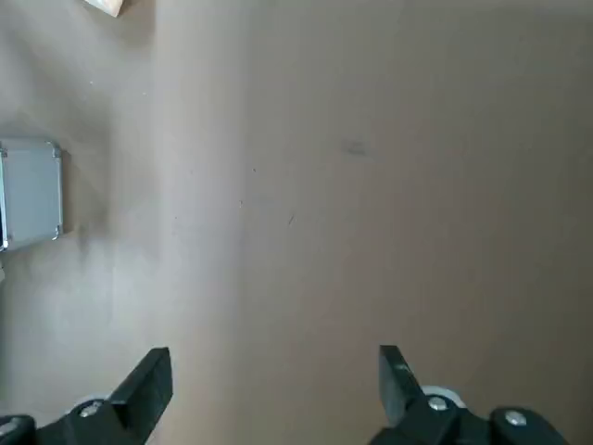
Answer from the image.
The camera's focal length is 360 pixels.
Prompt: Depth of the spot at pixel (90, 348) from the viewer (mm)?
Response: 649 millimeters

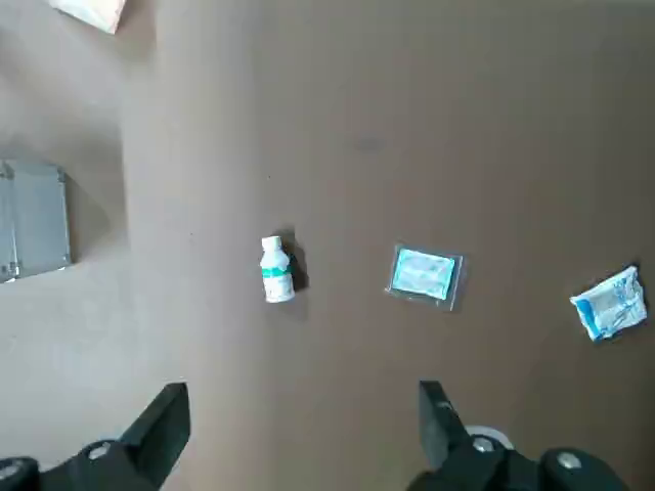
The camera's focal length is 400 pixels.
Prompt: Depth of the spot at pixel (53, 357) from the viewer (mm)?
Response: 662 millimeters

